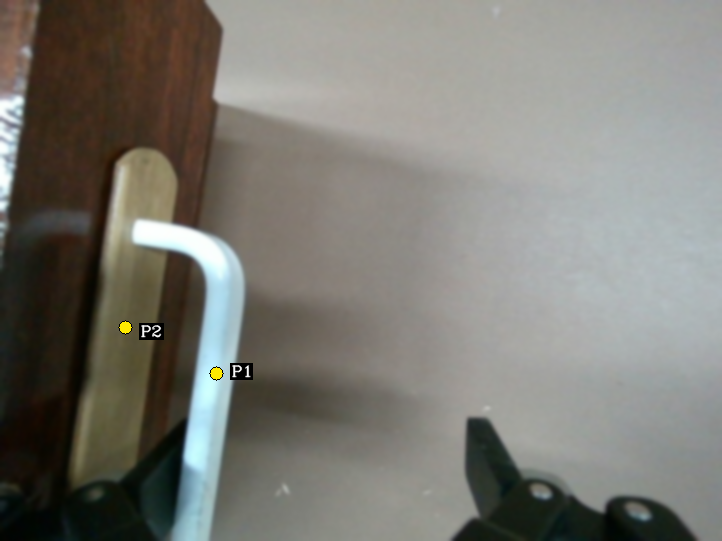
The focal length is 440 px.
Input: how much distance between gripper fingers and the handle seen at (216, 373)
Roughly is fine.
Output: The distance separating the handle seen at (216, 373) from the fingertips is 64 millimeters.
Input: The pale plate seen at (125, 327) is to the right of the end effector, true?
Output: no
